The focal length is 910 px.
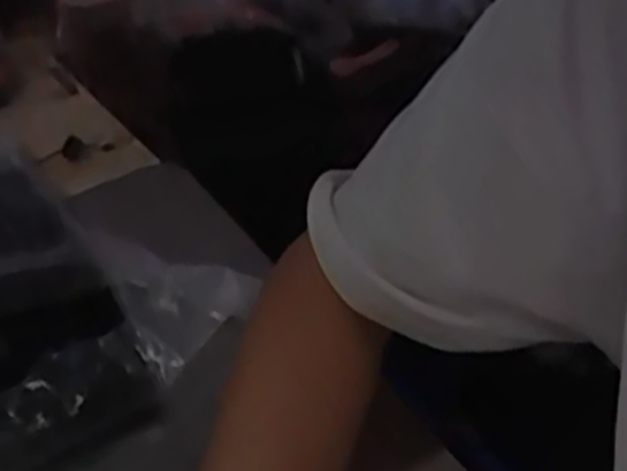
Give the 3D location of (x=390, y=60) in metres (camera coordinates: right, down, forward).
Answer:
(0.096, -0.217, 1.128)

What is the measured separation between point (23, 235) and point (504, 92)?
0.297m

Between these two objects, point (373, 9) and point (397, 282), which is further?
point (373, 9)

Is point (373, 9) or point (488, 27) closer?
point (488, 27)

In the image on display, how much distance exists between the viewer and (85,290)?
0.462 m

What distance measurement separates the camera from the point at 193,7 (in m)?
1.208

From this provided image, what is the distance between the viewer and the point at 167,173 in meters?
0.629

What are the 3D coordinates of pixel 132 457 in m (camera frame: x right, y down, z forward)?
(-0.090, 0.110, 0.457)

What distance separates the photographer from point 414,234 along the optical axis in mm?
365

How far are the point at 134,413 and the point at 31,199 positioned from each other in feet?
0.579

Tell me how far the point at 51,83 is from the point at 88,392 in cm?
46.8

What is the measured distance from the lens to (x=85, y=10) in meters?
0.956

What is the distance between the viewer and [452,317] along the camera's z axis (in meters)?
0.375

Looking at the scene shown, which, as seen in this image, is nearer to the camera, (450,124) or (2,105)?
(450,124)

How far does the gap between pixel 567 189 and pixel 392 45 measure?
85.1 cm

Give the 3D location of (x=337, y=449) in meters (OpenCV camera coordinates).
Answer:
(0.010, 0.091, 0.390)

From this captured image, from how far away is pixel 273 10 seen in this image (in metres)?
1.158

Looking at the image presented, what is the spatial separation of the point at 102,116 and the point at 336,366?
39.4 cm

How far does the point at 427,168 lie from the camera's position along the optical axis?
35.8 cm

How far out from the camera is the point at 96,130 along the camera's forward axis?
698mm

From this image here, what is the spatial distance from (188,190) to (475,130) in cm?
33.6

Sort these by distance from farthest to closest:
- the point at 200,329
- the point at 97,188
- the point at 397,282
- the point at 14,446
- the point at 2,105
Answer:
the point at 2,105, the point at 97,188, the point at 200,329, the point at 14,446, the point at 397,282

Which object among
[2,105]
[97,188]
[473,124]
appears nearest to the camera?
[473,124]
